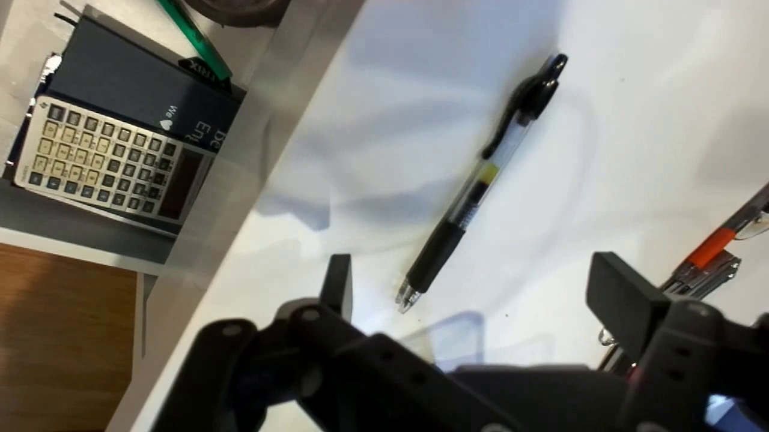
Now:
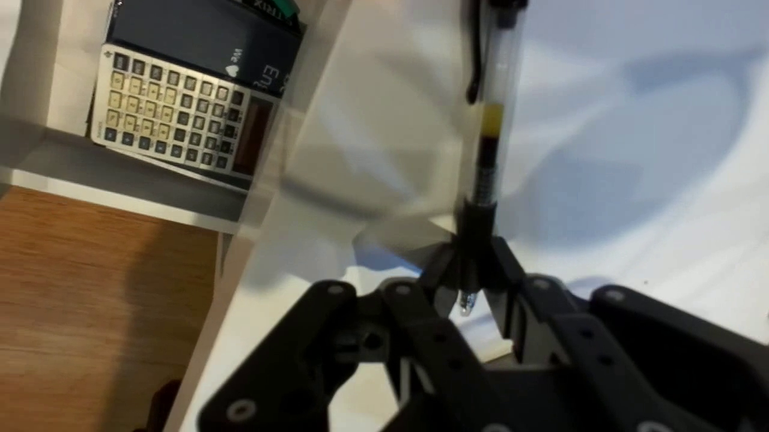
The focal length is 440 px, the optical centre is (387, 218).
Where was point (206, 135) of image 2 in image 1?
[135, 181]
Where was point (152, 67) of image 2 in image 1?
[88, 119]
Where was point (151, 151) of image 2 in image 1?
[77, 195]
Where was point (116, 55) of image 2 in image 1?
[52, 106]
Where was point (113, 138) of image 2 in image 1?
[38, 182]
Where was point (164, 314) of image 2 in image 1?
[46, 359]
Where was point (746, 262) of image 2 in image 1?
[577, 298]
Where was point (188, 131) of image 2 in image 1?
[117, 177]
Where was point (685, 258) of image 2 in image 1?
[534, 296]
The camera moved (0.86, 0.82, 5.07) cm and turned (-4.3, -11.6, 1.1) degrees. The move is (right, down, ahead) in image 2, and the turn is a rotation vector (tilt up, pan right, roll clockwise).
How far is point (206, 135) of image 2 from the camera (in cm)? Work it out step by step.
Same point in image 1: (135, 181)
Lens distortion: small
Without the rotation = (135, 181) rotated by (4.3, 11.6, -1.1) degrees = (240, 156)
Shift in x = 240 - 206 = 34 px
Pixels from centre = 240 - 387 = -147 px
Depth = (focal length * move right - pixels from centre * move ahead) / shift = (440 * 0.86 - (-147) * 5.07) / 34 = (378.4 - (-745.29)) / 34 = 1123.69 / 34 = 33.0 cm
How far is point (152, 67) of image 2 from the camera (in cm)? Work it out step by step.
Same point in image 1: (88, 119)
Lens distortion: small
Without the rotation = (88, 119) rotated by (4.3, 11.6, -1.1) degrees = (198, 101)
Shift in x = 198 - 152 = 46 px
Pixels from centre = 198 - 387 = -189 px
Depth = (focal length * move right - pixels from centre * move ahead) / shift = (440 * 0.86 - (-189) * 5.07) / 46 = (378.4 - (-958.23)) / 46 = 1336.63 / 46 = 29.1 cm
